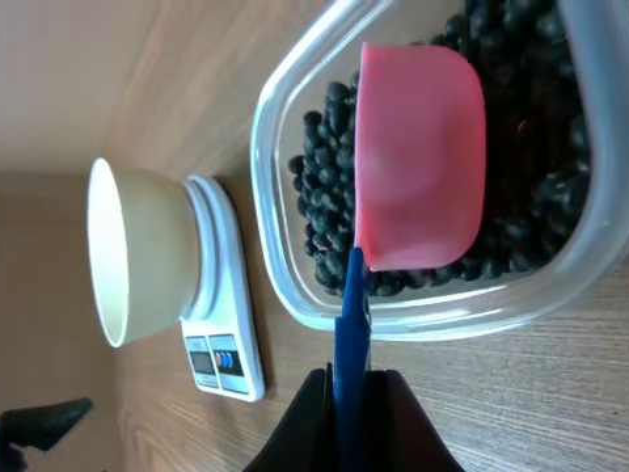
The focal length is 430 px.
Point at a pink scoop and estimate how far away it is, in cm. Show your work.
Position in the image: (419, 138)
Edges: (420, 46), (420, 268)
Span in pixels = 268 - 46 = 222 px
Physical span ~ 6.6 cm
Distance from the camera = focal length * physical span / span in pixels = 430 * 6.6 / 222 = 12.8 cm
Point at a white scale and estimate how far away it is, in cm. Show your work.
Position in the image: (219, 333)
Edges: (193, 176), (229, 396)
Span in pixels = sqrt((229 - 193)**2 + (396 - 176)**2) = 223 px
Physical span ~ 21.3 cm
Distance from the camera = focal length * physical span / span in pixels = 430 * 21.3 / 223 = 41.1 cm
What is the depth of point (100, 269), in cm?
44.0
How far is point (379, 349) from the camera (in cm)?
25.8
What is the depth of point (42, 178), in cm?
99.9
